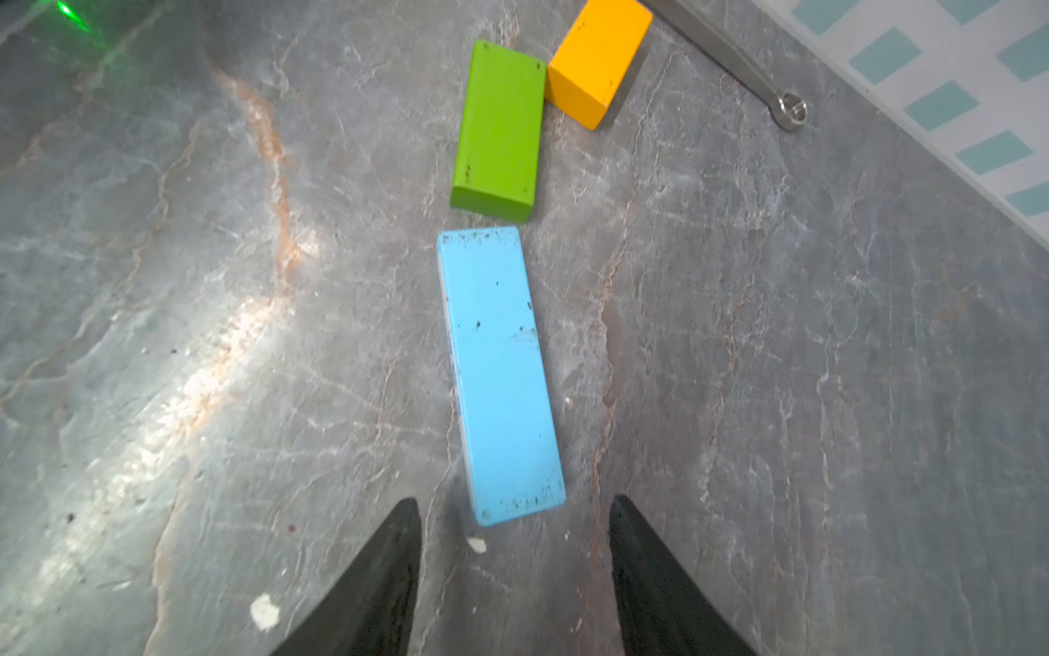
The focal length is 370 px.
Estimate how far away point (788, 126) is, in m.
0.200
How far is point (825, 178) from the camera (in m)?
0.202
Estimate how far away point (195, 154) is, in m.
0.120
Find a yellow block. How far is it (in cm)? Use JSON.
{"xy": [588, 66], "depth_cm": 15.3}
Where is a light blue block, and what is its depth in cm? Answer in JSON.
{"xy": [515, 476], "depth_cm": 11.3}
